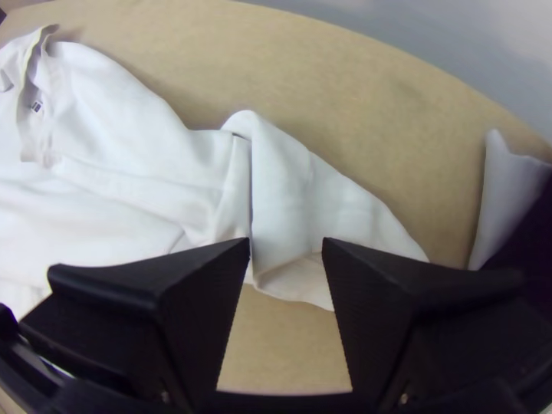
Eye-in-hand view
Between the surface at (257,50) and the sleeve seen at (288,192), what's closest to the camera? The sleeve seen at (288,192), it seems.
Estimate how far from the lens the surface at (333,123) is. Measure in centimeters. Depth: 16.8 cm.
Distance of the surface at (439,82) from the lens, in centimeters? The surface at (439,82) sits about 17.0 cm away.
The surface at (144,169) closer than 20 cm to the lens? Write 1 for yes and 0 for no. 1
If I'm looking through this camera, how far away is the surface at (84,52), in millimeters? That's 170 mm.
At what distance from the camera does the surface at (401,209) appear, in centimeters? I'd estimate 16.1 cm.
